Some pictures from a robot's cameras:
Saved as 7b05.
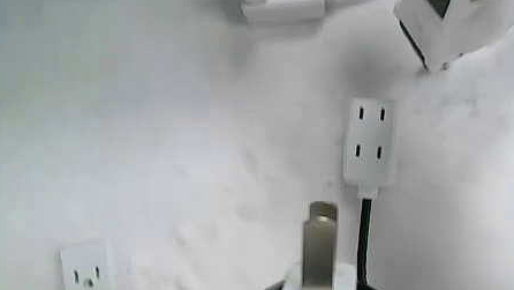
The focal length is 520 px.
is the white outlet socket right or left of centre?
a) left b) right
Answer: b) right
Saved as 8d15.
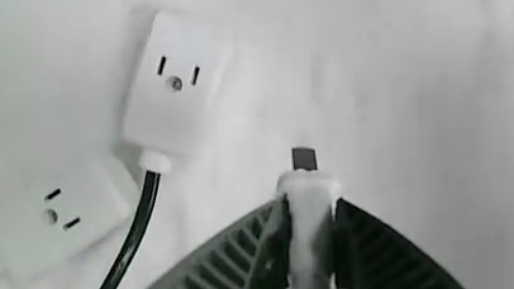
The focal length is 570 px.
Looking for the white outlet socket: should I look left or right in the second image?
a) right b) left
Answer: b) left
